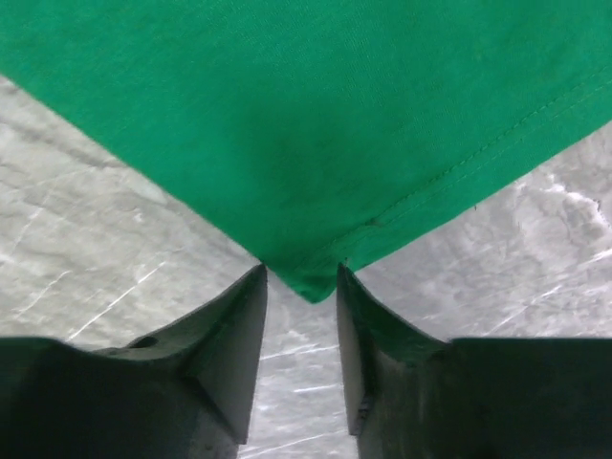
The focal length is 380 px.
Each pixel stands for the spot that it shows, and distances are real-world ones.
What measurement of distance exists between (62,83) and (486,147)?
13.1 cm

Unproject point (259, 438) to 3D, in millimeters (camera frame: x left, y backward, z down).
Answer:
(39, -267, 151)

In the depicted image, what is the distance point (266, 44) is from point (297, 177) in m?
0.04

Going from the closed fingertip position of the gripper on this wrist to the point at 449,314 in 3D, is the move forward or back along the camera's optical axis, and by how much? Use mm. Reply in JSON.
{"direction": "forward", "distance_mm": 47}

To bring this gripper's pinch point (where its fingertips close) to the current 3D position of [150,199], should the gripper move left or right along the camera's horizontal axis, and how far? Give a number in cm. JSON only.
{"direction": "left", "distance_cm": 4.9}

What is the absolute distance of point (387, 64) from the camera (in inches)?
4.18

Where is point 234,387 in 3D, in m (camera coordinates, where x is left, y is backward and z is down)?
(0.018, -0.085, 0.036)

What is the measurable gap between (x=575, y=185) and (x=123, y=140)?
165mm

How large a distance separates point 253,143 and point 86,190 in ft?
0.18

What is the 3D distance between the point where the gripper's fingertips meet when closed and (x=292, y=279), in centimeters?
1.0

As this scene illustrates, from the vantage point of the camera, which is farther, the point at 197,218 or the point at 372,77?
the point at 197,218

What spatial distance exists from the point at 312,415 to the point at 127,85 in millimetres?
230

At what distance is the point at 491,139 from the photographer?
128 mm

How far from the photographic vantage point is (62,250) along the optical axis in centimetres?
13.3

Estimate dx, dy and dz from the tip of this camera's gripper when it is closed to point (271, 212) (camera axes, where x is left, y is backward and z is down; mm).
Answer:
(10, 14, -24)

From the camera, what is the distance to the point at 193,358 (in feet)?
0.21

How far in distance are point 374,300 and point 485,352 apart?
74 mm

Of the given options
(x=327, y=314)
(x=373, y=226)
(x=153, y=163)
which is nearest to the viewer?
(x=153, y=163)

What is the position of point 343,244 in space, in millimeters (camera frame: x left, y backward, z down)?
(-12, -150, 7)

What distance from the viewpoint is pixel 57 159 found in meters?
0.11

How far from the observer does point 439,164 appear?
0.435 ft

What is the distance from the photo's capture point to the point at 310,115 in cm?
11.3

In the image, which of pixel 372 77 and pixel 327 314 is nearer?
pixel 372 77

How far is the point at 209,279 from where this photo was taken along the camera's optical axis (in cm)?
15.3

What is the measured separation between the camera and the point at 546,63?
113 mm

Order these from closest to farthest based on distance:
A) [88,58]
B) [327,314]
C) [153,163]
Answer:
[88,58], [153,163], [327,314]
